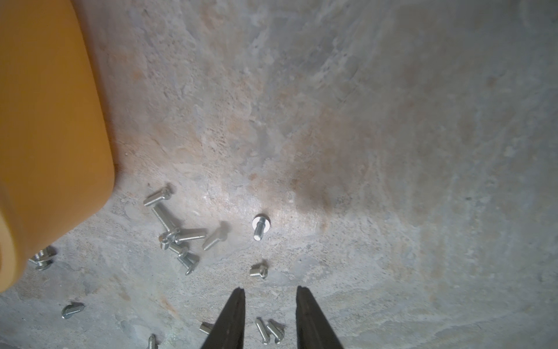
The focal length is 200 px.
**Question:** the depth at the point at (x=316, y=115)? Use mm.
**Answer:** 106 millimeters.

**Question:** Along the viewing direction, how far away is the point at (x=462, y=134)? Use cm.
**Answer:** 10.0 centimeters.

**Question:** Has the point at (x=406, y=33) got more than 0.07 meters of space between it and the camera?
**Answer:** Yes.

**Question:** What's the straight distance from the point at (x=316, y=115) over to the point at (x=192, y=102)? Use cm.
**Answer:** 7.1 centimeters.

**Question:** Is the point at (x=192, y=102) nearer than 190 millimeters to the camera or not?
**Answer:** Yes.

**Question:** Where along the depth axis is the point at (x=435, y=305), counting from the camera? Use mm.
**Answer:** 141 millimeters.

